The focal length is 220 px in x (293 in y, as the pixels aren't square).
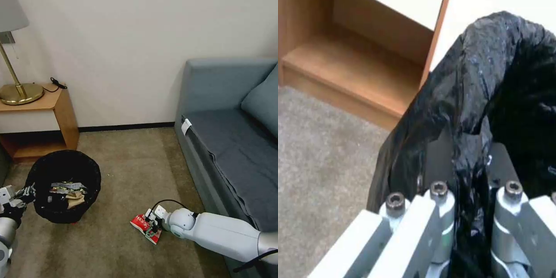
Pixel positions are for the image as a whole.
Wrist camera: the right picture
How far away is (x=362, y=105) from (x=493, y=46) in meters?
0.575

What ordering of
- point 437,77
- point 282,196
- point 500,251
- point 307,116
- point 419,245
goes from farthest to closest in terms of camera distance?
1. point 307,116
2. point 282,196
3. point 437,77
4. point 500,251
5. point 419,245

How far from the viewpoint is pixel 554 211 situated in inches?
2.73

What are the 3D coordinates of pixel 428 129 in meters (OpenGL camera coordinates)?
(0.006, 0.004, -0.118)

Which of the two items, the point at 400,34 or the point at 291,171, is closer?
the point at 291,171

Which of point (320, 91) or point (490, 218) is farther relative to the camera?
point (320, 91)

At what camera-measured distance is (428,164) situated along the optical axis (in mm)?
100

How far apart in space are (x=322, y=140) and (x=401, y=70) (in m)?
0.340

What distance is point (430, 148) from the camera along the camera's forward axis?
0.107 m

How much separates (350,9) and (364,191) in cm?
55.2

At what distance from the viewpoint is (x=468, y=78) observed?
115mm

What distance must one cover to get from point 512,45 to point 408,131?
95mm

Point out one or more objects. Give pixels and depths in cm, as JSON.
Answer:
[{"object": "crinkly black bag", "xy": [540, 100], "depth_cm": 20.9}]

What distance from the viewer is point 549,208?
0.233ft

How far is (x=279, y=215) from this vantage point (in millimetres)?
454

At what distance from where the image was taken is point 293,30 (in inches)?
25.49

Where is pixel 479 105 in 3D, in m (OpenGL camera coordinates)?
(0.033, 0.013, -0.113)

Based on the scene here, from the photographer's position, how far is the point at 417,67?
860 millimetres
